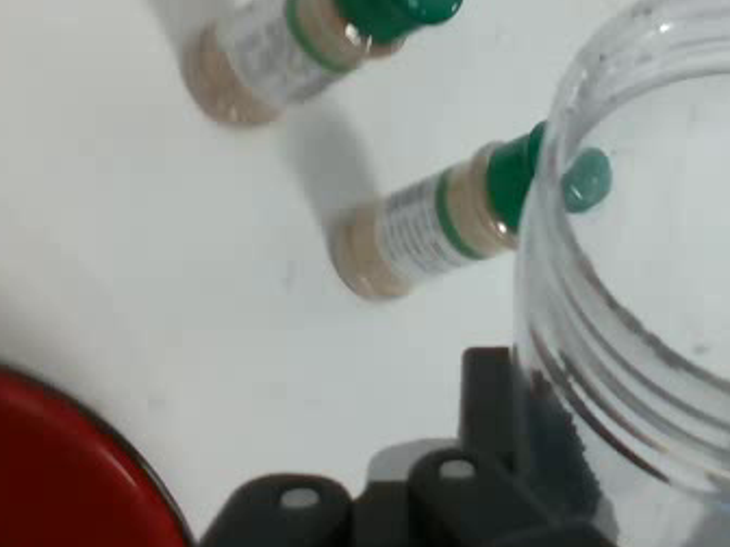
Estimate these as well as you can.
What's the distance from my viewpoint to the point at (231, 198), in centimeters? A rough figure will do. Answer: 45 cm.
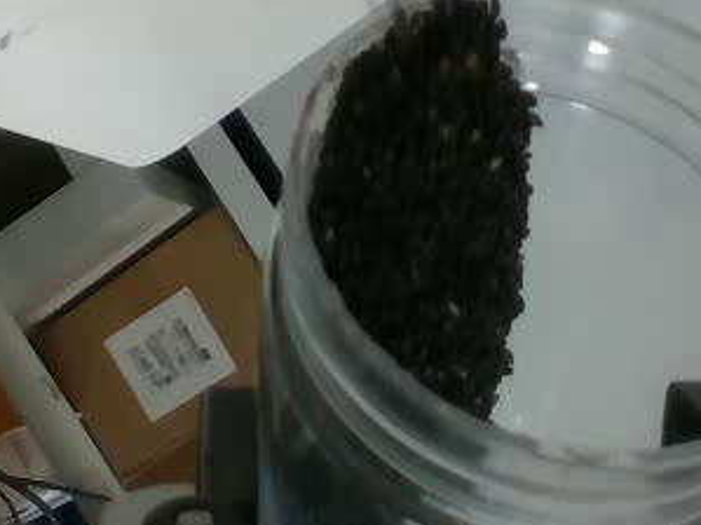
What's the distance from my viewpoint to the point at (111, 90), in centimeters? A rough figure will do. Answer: 69 cm.
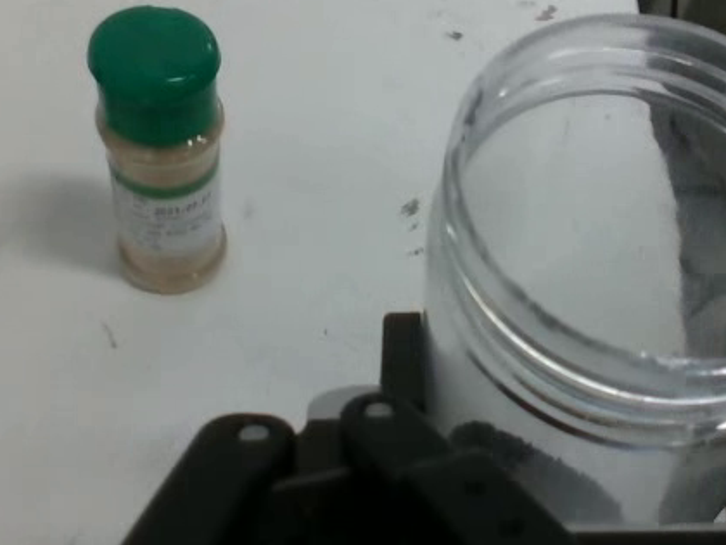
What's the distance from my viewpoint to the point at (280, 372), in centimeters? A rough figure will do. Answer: 36 cm.
